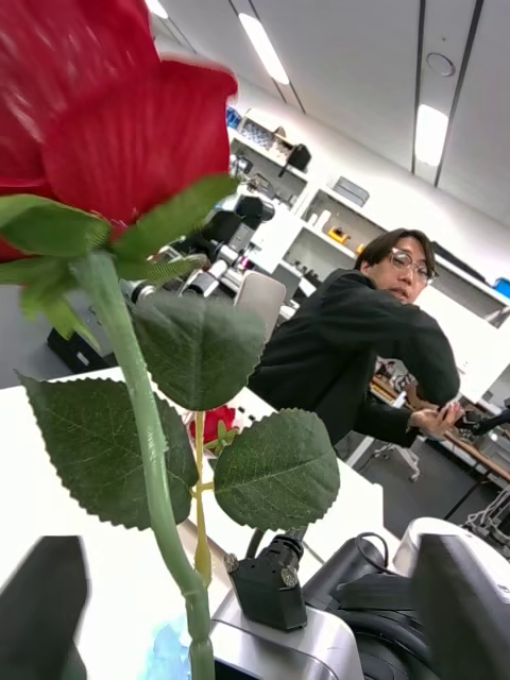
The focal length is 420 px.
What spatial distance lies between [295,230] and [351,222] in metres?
3.20

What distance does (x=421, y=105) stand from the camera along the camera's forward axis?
3.87m

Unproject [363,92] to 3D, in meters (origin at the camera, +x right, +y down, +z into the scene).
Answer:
(1.165, -2.596, 4.327)

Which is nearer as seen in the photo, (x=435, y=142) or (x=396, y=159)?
(x=435, y=142)

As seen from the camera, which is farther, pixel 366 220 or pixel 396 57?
pixel 366 220

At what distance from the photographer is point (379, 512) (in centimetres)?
63.2

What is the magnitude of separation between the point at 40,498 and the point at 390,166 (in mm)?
6109

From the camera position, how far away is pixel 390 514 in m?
2.89

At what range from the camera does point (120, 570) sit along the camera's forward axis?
0.44 metres

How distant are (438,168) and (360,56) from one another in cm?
178.0

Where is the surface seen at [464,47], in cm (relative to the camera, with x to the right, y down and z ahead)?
(151.5, -209.6, 294.3)

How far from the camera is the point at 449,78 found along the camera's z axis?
332.4 centimetres

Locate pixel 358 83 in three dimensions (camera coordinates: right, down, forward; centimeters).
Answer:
(108.1, -262.8, 421.5)

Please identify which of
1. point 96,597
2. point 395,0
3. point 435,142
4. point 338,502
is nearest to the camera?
point 96,597

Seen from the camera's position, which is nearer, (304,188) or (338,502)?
(338,502)

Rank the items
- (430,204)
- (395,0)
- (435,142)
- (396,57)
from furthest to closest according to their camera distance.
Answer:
(430,204), (435,142), (396,57), (395,0)

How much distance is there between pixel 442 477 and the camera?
14.405 ft

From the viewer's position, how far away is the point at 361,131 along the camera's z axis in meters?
5.27

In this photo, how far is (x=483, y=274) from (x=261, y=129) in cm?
363.2

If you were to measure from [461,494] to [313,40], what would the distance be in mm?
4729

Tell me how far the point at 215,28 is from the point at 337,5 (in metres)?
2.16

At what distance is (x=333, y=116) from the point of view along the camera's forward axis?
17.603ft

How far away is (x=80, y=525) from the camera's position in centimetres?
46.0
